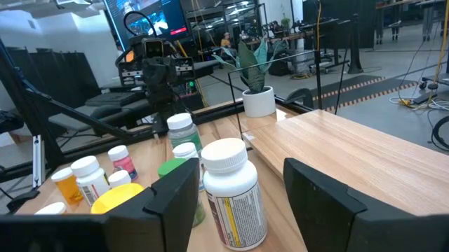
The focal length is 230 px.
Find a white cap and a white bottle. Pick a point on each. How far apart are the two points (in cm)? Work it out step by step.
White cap: pixel (223, 153), depth ≈ 24.4 cm
White bottle: pixel (229, 179), depth ≈ 24.2 cm
Difference across the image ≈ 2.8 cm
Depth difference = 24.4 - 24.2 = 0.2 cm
Total distance = √(difference across the image² + depth difference²) = √(2.8² + 0.2²) = 2.8 cm
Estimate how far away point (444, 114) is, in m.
2.004
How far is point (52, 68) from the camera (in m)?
3.811
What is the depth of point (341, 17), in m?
3.705
